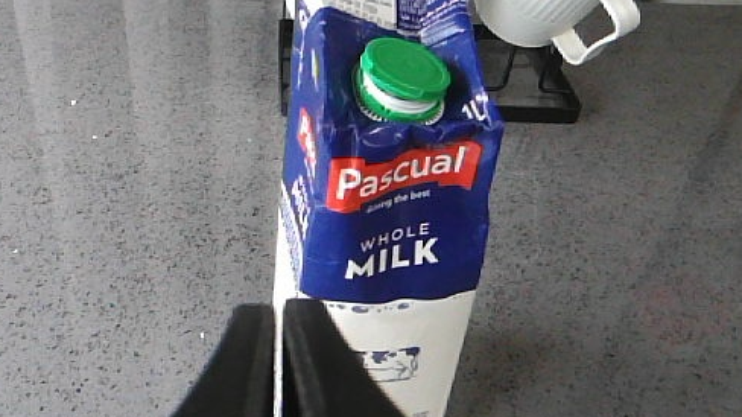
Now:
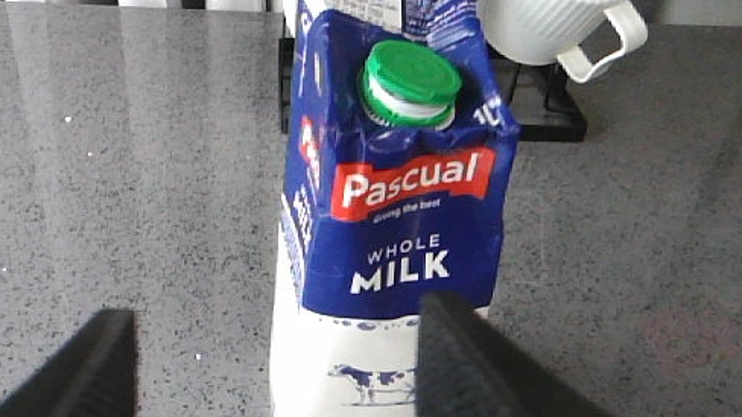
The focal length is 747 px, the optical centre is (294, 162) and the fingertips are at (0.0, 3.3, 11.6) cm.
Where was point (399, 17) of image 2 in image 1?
[393, 13]
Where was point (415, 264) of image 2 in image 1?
[406, 251]
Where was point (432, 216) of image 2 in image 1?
[422, 206]
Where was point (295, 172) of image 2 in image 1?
[294, 160]
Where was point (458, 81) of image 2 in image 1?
[447, 77]
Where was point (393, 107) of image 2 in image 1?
[386, 103]
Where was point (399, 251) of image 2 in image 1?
[390, 239]
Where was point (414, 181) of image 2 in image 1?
[405, 174]
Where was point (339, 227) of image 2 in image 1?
[334, 217]
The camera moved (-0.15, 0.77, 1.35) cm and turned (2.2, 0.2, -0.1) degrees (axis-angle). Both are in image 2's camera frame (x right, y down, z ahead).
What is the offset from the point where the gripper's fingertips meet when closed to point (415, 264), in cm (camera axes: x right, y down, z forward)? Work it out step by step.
Match in image 1: (406, 251)
Lens distortion: small
With the camera's turn undone = (406, 251) rotated by (-2.2, -0.2, 0.1) degrees = (404, 280)
Shift in y = 280 - 264 = 16 px
Pixels from centre = 280 - 162 = 118 px
Depth = (focal length × move down - pixels from centre × move ahead) / shift = (747 × 0.77 - 118 × 1.35) / 16 = (575.19 - 159.3) / 16 = 415.89 / 16 = 26.0 cm
Right of the camera = (x - centre x) × depth / focal length = (415 - 294) × 26.0 / 747 = 4.2 cm
Down from the camera = (y - centre y) × depth / focal length = (264 - 162) × 26.0 / 747 = 3.6 cm
From the fingertips = (right, down, depth) - fingertips = (4.2, 3.6, 26.0) - (0.0, 3.3, 11.6) = (4.2, 0.3, 14.4) cm
If I closed now, would that point be between the fingertips? no
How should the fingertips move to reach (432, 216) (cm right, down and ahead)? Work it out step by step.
Match in image 1: (422, 206)
Lens distortion: small
With the camera's turn undone = (422, 206) rotated by (-2.2, -0.2, 0.1) degrees = (420, 235)
Shift in y = 235 - 216 = 19 px
Pixels from centre = 235 - 162 = 73 px
Depth = (focal length × move down - pixels from centre × move ahead) / shift = (747 × 0.77 - 73 × 1.35) / 19 = (575.19 - 98.55) / 19 = 476.64 / 19 = 25.1 cm
Right of the camera = (x - centre x) × depth / focal length = (432 - 294) × 25.1 / 747 = 4.6 cm
Down from the camera = (y - centre y) × depth / focal length = (216 - 162) × 25.1 / 747 = 1.8 cm
From the fingertips = (right, down, depth) - fingertips = (4.6, 1.8, 25.1) - (0.0, 3.3, 11.6) = (4.6, -1.5, 13.5) cm
If I closed now, would that point be between the fingertips? no
